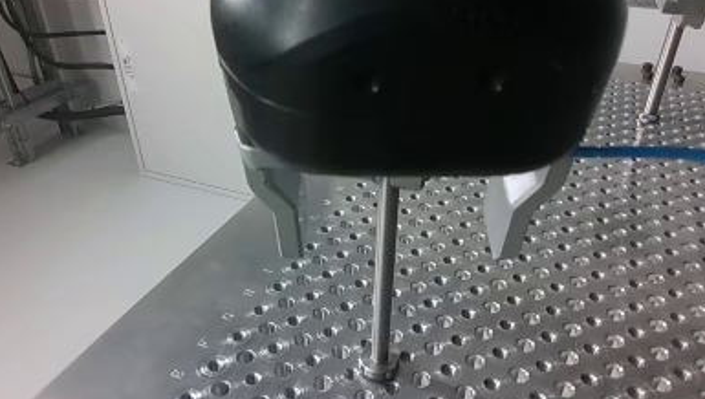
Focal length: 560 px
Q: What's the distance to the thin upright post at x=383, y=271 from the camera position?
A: 22.4cm
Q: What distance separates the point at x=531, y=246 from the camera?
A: 34.0cm
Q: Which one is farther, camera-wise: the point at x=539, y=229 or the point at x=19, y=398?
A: the point at x=19, y=398
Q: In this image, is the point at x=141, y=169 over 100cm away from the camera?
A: yep
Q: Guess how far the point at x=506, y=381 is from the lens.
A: 25.4cm
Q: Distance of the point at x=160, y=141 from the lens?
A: 165.8cm
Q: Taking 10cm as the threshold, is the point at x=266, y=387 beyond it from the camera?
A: yep
